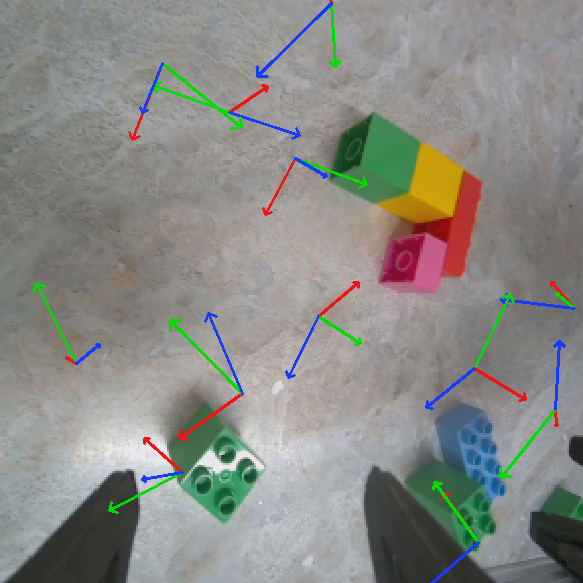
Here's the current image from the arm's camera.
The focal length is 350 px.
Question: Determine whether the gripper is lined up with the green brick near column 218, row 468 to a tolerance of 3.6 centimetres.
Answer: no

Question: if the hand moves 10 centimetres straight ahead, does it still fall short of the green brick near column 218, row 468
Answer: no

